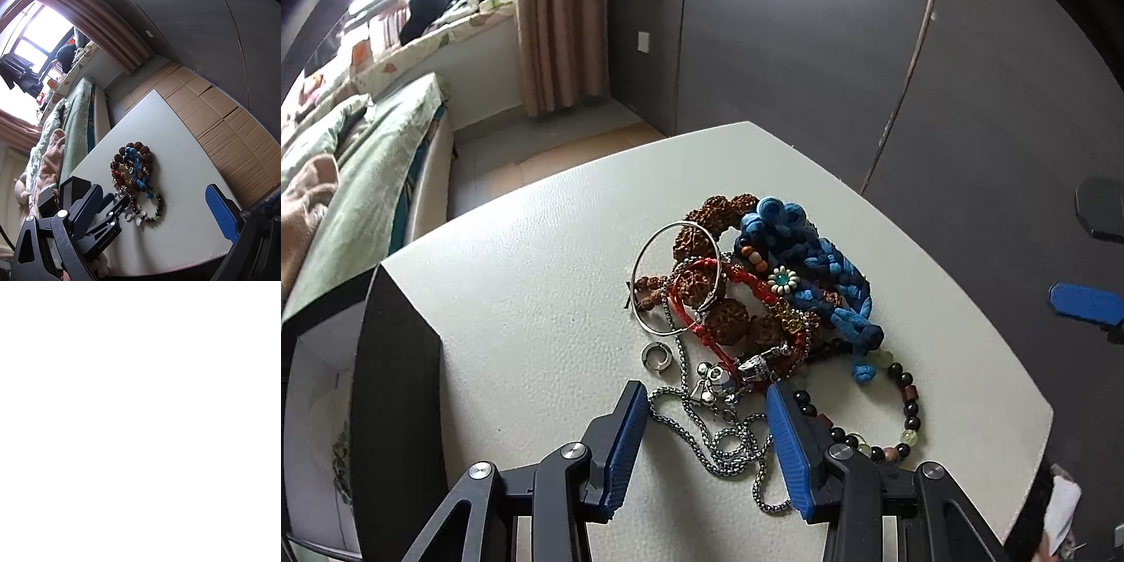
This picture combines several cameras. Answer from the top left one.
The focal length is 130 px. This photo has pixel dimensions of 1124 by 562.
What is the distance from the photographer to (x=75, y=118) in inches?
30.95

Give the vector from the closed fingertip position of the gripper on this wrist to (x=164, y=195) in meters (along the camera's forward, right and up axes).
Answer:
(0.067, 0.023, -0.041)

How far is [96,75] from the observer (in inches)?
60.05

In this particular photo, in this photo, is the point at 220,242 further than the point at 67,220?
Yes

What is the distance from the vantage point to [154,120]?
0.908ft

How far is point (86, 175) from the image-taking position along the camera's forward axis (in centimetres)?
37.7

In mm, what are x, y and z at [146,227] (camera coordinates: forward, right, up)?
(187, 6, -143)

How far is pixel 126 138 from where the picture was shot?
315 mm

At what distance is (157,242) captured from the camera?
162mm

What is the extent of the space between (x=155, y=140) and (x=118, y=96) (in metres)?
1.42

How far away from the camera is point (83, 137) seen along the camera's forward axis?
72.0 centimetres

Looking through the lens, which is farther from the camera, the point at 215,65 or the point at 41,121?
the point at 41,121

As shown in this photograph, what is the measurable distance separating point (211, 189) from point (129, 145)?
7.33 inches

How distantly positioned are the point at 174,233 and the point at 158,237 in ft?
0.09

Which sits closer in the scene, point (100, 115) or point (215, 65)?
point (215, 65)

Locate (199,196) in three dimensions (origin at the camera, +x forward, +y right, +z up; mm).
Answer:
(156, 79, -75)

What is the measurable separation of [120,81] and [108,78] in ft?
0.54

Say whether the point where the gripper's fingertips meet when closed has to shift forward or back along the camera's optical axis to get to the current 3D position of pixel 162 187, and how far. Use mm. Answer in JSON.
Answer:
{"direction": "forward", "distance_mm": 76}

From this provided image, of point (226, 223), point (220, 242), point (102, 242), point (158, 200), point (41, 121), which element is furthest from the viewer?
point (41, 121)

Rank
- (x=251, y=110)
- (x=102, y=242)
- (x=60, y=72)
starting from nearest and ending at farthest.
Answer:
1. (x=102, y=242)
2. (x=251, y=110)
3. (x=60, y=72)

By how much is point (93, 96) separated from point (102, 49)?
0.56 metres

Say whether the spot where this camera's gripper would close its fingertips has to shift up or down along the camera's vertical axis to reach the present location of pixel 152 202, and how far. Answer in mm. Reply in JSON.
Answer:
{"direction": "down", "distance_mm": 58}

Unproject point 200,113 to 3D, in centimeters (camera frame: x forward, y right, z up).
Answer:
(71.7, 34.7, 16.3)

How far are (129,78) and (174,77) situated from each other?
2.356 feet

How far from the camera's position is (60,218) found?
63mm

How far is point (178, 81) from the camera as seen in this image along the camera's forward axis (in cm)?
95.9

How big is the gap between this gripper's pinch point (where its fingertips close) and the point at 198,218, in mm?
87
